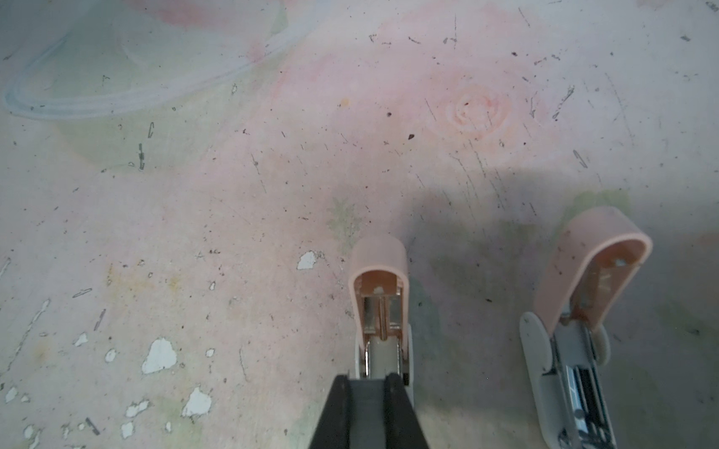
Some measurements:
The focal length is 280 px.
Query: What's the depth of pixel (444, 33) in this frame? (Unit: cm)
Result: 20.5 centimetres
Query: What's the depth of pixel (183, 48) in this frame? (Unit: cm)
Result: 23.0 centimetres
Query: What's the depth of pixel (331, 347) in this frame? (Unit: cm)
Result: 15.8 centimetres
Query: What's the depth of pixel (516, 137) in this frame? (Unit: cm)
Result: 17.8 centimetres
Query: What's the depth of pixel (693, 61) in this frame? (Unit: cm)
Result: 17.8 centimetres
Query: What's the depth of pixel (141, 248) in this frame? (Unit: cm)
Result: 18.8 centimetres
